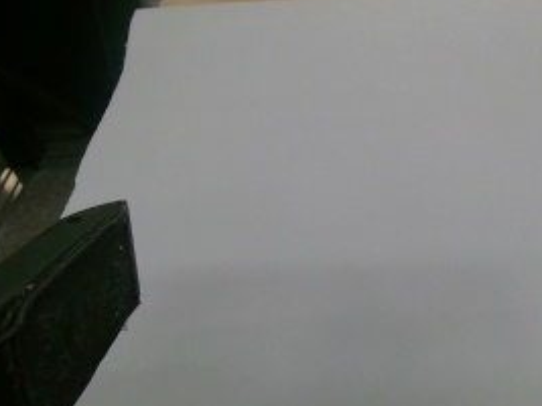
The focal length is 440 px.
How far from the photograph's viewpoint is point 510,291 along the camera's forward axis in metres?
0.170

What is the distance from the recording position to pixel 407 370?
0.498 feet

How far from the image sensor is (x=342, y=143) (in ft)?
0.822

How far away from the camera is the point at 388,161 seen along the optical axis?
0.774ft

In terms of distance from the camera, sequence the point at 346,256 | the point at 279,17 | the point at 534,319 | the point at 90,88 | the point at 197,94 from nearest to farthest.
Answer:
the point at 534,319 → the point at 346,256 → the point at 197,94 → the point at 279,17 → the point at 90,88

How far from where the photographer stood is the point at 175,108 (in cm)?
29.3

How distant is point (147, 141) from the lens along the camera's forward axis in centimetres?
26.8

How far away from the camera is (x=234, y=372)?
159 mm

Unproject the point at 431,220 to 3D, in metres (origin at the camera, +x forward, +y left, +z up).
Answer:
(0.202, -0.076, -0.008)

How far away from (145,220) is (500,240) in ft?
0.545

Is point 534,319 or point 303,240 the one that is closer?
point 534,319

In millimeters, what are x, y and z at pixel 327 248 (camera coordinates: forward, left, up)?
(196, -26, -20)

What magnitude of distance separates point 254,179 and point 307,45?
164mm

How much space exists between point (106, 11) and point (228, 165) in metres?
1.099

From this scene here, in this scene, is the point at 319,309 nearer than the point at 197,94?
Yes

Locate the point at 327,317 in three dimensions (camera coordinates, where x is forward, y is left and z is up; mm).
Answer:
(171, -23, -45)

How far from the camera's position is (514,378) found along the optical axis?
0.475 feet

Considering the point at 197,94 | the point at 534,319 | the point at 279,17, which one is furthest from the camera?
the point at 279,17

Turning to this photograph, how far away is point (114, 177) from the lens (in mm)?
245

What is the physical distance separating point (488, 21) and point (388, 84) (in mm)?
140

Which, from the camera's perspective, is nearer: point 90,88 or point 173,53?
point 173,53

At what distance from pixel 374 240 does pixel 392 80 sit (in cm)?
14.7

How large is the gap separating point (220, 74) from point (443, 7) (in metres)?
0.218
